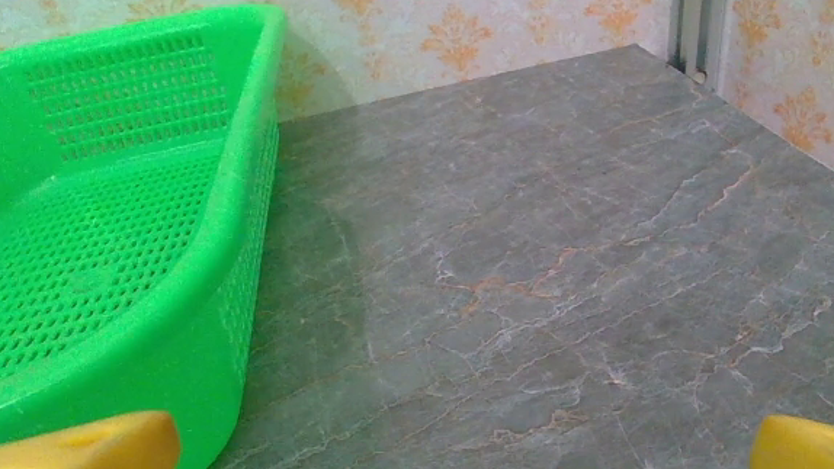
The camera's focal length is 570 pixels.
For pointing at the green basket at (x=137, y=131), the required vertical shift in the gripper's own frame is down.
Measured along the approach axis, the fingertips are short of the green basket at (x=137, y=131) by 35.4cm.
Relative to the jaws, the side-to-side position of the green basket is 25.2cm left.
